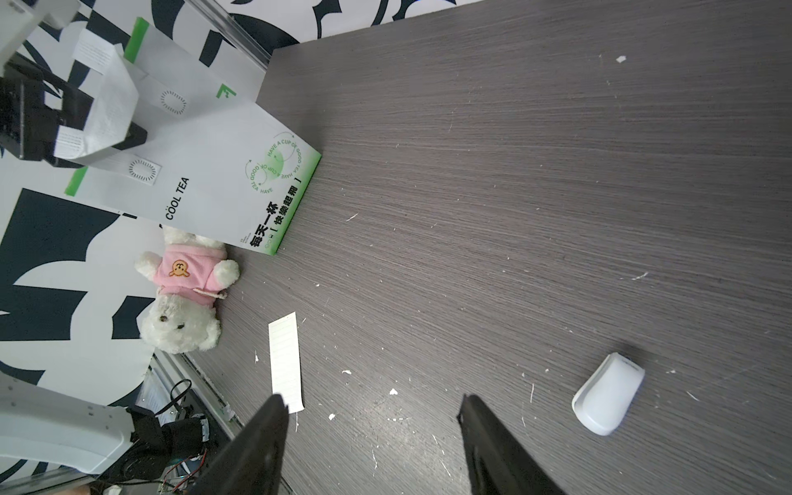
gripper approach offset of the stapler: 8 centimetres.
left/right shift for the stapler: Right by 17 centimetres.
